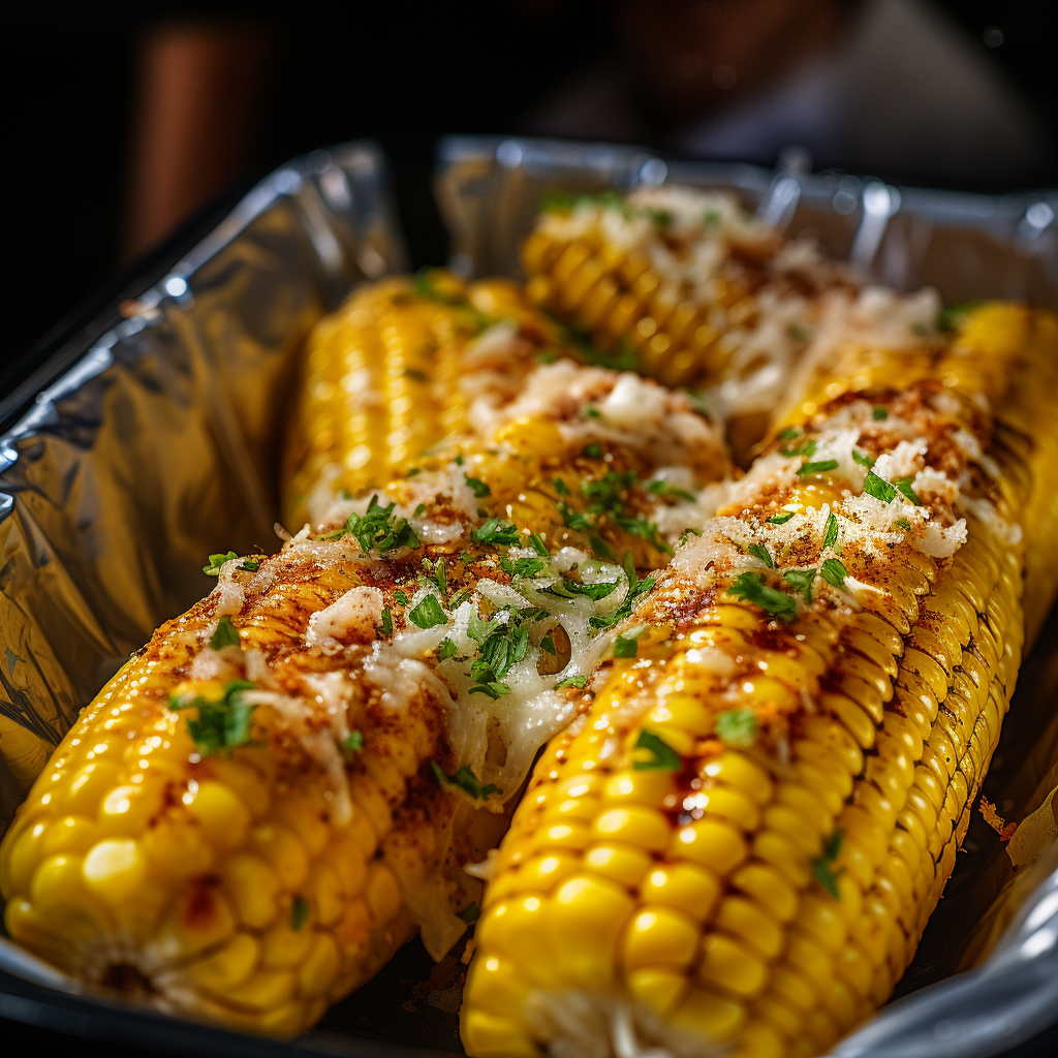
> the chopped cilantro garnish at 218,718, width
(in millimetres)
Approximately 8 mm.
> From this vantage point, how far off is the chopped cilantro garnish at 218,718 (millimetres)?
207 mm.
